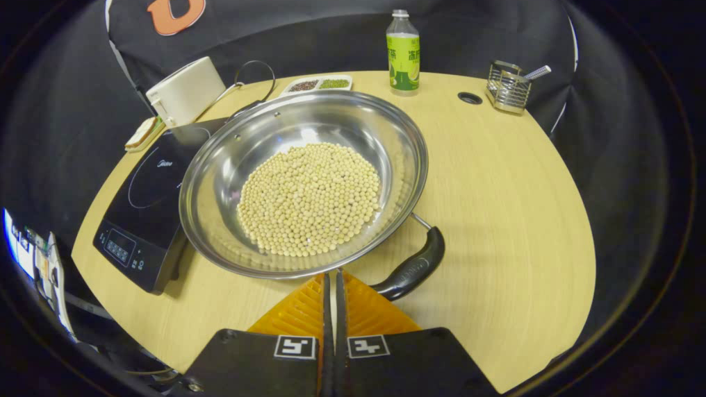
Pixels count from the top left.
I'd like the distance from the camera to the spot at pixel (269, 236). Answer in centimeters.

22.8 centimetres

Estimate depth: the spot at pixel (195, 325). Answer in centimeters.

17.9 centimetres

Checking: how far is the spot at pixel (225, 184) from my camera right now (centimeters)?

25.8 centimetres

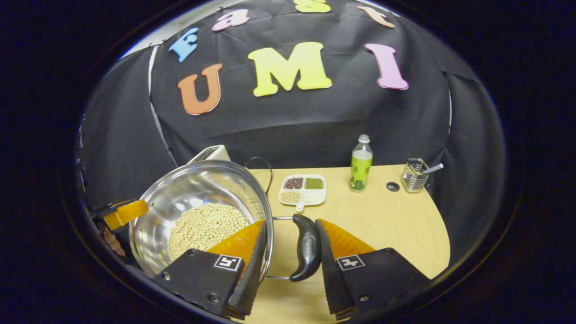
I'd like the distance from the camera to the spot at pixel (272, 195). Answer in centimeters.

50.7 centimetres

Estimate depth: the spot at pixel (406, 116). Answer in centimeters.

50.2 centimetres

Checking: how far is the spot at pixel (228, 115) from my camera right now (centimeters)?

65.4 centimetres

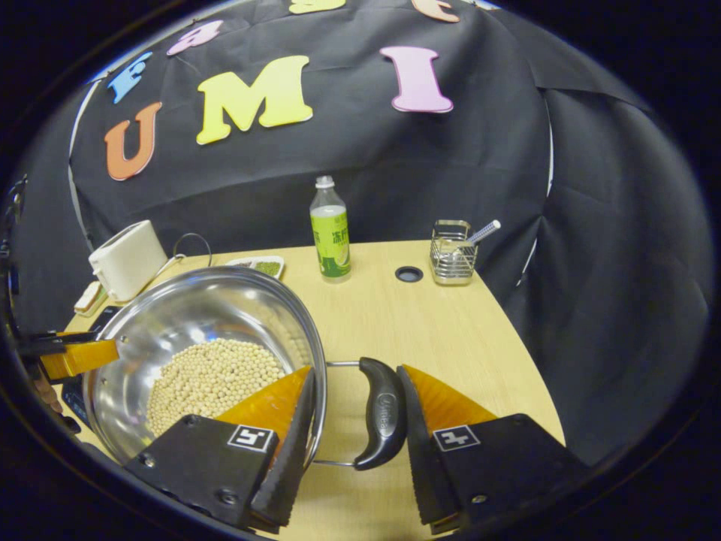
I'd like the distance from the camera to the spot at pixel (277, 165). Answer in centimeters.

59.0 centimetres

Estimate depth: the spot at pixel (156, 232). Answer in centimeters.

62.3 centimetres

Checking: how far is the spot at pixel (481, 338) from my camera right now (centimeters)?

31.1 centimetres

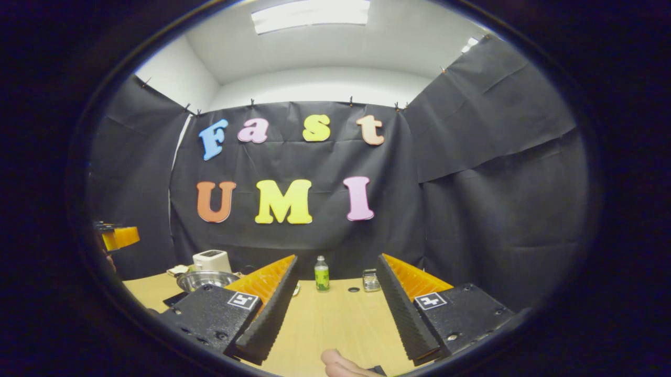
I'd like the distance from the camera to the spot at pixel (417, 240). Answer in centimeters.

97.8 centimetres

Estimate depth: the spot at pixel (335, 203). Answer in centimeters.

103.6 centimetres

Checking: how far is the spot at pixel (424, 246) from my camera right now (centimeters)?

96.5 centimetres

